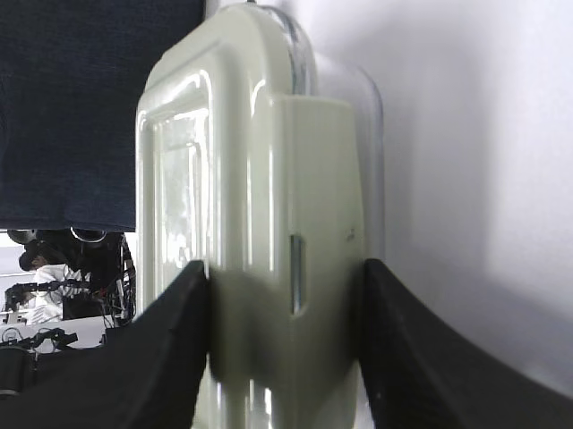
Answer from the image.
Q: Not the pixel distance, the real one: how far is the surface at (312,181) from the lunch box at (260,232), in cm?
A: 1.6 centimetres
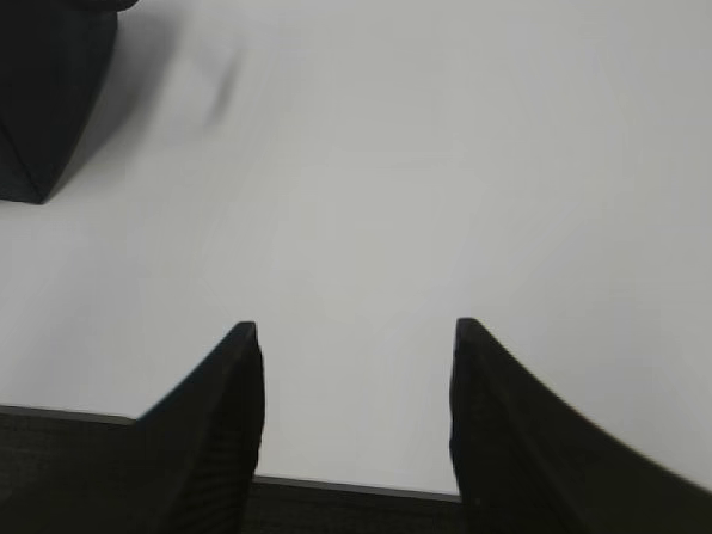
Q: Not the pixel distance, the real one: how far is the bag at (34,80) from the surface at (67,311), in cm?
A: 15.6 centimetres
